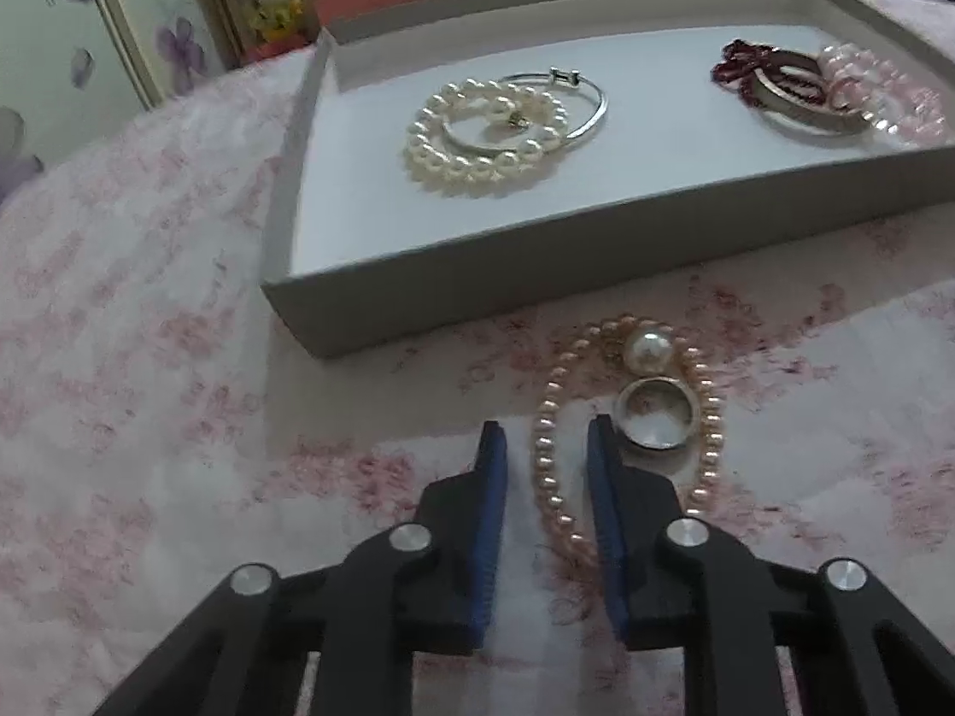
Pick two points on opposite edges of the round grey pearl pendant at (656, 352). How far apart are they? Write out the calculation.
Real span ≈ 1.5 cm
Edge pixels: (622, 352), (675, 352)
Span in the image = 675 - 622 = 53 px
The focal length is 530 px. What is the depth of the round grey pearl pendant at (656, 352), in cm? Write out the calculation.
Distance = focal length · real span / span in the image = 530 · 1.5 / 53 = 15.0 cm
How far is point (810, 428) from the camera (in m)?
0.125
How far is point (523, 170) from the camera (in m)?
0.196
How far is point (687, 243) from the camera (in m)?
0.151
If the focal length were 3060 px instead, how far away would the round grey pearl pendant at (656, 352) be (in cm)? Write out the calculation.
Distance = focal length · real span / span in the image = 3060 · 1.5 / 53 = 86.6 cm
